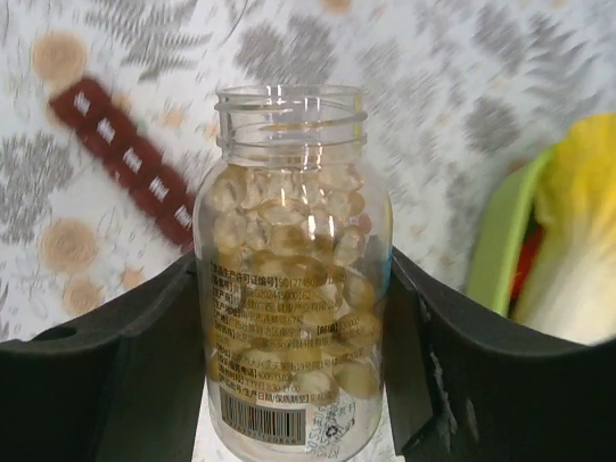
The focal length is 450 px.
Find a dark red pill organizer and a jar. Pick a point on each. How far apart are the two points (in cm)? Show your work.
Dark red pill organizer: at (84, 108), depth ≈ 32.6 cm
Jar: at (294, 212), depth ≈ 9.8 cm
Gap in the image plane ≈ 17.0 cm
Depth gap = 32.6 − 9.8 = 22.8 cm
Total distance = √(gap in the image plane² + depth gap²) = √(17.0² + 22.8²) = 28.4 cm
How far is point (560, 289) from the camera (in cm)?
33.3
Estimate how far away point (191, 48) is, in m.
0.37
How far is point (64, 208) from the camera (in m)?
0.34
